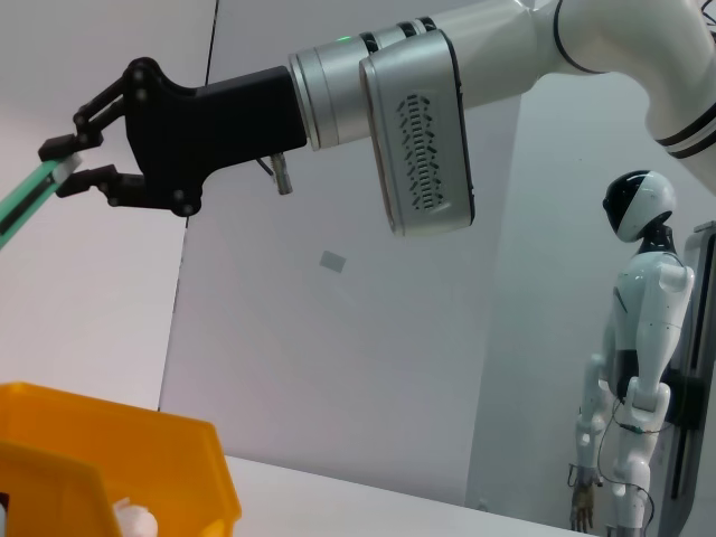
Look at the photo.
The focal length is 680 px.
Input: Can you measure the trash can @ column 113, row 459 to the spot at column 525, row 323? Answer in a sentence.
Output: A straight line from the trash can @ column 113, row 459 to the spot at column 525, row 323 would be 212 cm long.
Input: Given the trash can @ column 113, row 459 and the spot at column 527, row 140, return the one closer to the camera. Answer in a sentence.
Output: Of the trash can @ column 113, row 459 and the spot at column 527, row 140, the lower depth value goes to the trash can @ column 113, row 459.
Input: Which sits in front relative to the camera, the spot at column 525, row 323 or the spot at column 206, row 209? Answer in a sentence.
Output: Looking at the spot at column 525, row 323 and the spot at column 206, row 209, the camera sits closer to the spot at column 206, row 209.
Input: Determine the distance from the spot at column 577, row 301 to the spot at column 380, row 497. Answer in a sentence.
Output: The estimated distance from the spot at column 380, row 497 to the spot at column 577, row 301 is 185 cm.
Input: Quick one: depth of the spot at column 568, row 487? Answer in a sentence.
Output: The camera sees the spot at column 568, row 487 at a depth of 245 cm.
